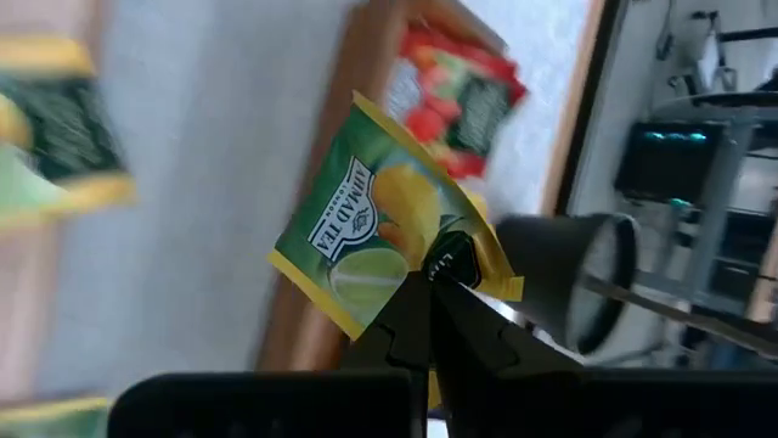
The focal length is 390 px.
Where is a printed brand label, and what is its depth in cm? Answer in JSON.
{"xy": [347, 224], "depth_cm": 11.0}
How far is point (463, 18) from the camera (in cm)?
20.7
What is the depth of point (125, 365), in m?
0.189
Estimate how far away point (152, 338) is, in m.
0.194
